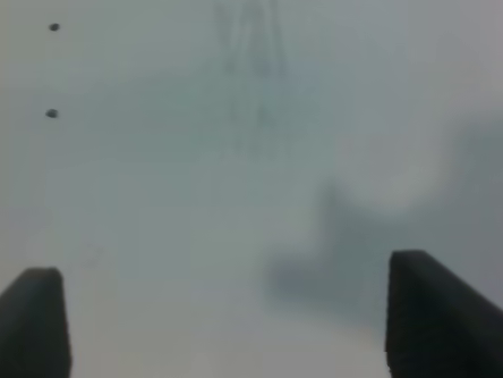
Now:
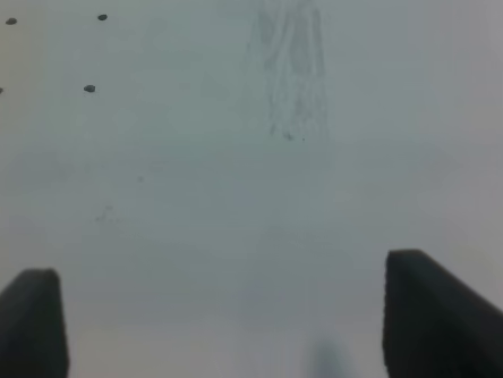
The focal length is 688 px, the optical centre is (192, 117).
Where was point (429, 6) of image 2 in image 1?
out of view
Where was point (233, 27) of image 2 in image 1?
[190, 28]
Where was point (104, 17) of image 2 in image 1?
[56, 27]
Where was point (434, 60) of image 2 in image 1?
[392, 50]
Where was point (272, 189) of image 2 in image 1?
[242, 210]
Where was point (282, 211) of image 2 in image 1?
[254, 234]
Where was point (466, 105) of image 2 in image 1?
[424, 99]
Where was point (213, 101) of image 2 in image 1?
[177, 117]
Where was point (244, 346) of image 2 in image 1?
[228, 377]
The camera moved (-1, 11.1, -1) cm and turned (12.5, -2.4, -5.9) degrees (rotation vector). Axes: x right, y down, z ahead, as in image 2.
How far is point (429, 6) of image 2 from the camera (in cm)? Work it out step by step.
In image 1: out of view, so can't triangulate
Depth ≈ 50.9 cm
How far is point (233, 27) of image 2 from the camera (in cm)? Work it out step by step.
In image 1: (190, 28)
Lens distortion: small
Without the rotation = (190, 28) rotated by (-12.5, 2.4, 5.9) degrees = (220, 180)
Disparity in y = 180 - 27 = 153 px
Pixels from centre = 180 - 117 = 63 px
Depth = (focal length * move down - pixels from centre * move ahead) / disparity = (688 * 11.1 - 63 * (-1)) / 153 = (7636.8 - (-63)) / 153 = 7699.8 / 153 = 50.3 cm
